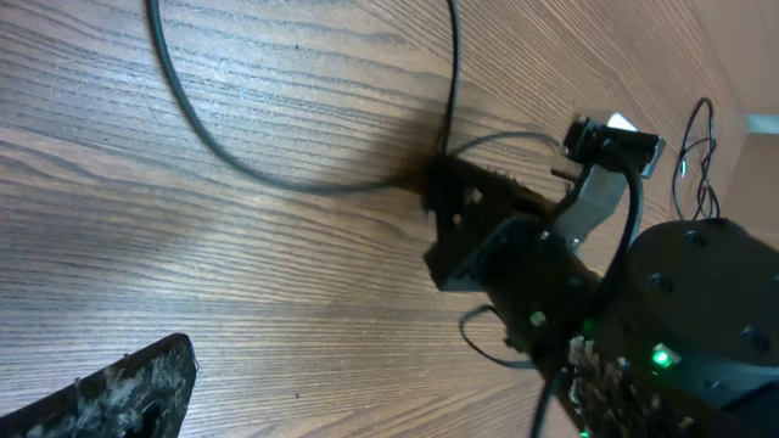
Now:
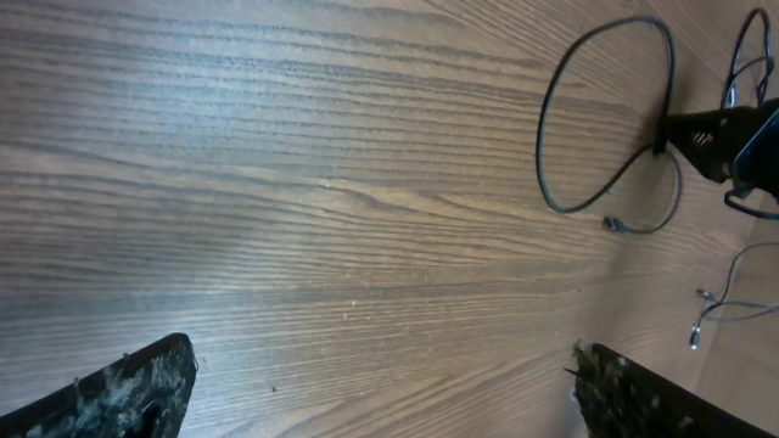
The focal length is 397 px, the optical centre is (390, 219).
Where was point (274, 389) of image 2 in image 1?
[297, 396]
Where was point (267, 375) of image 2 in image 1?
[293, 382]
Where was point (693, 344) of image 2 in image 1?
hidden
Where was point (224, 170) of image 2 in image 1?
[289, 195]
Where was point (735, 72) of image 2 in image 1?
[685, 148]
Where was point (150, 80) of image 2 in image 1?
[247, 116]
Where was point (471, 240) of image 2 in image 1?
hidden
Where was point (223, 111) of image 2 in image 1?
[297, 146]
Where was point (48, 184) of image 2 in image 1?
[153, 194]
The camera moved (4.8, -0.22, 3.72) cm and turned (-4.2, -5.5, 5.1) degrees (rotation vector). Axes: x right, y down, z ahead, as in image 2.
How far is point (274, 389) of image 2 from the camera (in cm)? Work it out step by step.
Match in image 1: (297, 396)
Lens distortion: small
Corrected for the turn = (297, 396) rotated by (4.2, 5.5, -5.1) degrees = (353, 365)
Disparity in x = 353 - 274 = 79 px
Pixels from centre = 353 - 390 = -37 px
Depth = (focal length · move right - pixels from centre · move ahead) / disparity = (397 · 4.8 - (-37) · 3.72) / 79 = (1905.6 - (-137.64)) / 79 = 2043.24 / 79 = 25.9 cm
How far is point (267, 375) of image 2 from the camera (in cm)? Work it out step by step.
Match in image 1: (293, 382)
Lens distortion: small
Corrected for the turn = (293, 382) rotated by (4.2, 5.5, -5.1) degrees = (347, 352)
Disparity in x = 347 - 267 = 80 px
Pixels from centre = 347 - 390 = -43 px
Depth = (focal length · move right - pixels from centre · move ahead) / disparity = (397 · 4.8 - (-43) · 3.72) / 80 = (1905.6 - (-159.96)) / 80 = 2065.56 / 80 = 25.8 cm
